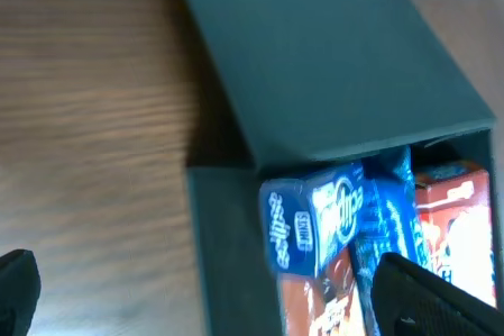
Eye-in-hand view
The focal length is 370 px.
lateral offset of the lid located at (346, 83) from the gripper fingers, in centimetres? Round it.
Right by 8 cm
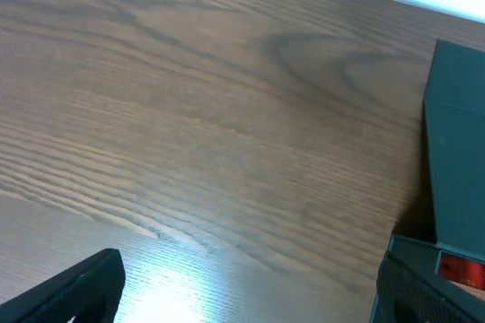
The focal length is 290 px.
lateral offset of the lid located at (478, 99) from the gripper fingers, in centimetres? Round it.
Right by 27 cm
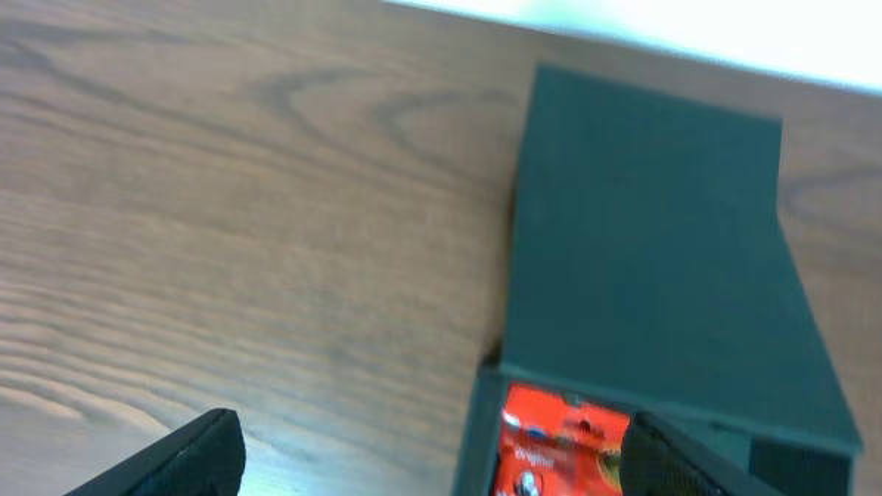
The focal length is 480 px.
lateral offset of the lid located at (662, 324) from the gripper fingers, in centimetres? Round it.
Right by 14 cm
